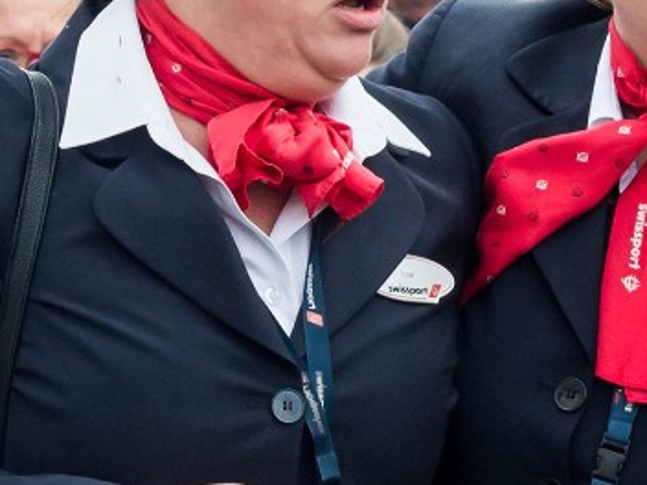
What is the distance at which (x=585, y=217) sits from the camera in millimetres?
2781

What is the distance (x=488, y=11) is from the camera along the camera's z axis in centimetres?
310

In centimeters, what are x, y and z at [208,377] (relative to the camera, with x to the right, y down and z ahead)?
(-11, 13, 251)

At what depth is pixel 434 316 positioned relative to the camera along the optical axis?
270cm

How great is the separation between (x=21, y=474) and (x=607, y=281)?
694 millimetres

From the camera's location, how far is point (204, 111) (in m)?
2.67

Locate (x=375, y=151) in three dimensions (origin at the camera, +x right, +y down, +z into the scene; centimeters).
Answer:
(6, -10, 273)

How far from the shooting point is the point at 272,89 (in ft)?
8.76

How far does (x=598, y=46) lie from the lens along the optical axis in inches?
116

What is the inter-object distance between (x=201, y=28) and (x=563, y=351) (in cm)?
52

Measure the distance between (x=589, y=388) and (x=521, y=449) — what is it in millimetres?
97

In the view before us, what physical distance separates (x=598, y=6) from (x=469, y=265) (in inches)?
16.1

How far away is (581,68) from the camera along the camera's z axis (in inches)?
115

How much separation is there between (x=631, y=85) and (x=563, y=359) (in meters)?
0.33

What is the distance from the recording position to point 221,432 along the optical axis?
8.19 feet

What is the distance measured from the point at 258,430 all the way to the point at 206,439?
52 mm

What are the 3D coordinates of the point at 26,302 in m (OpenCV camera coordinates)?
(-0.30, 0.06, 2.51)

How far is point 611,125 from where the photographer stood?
2.78m
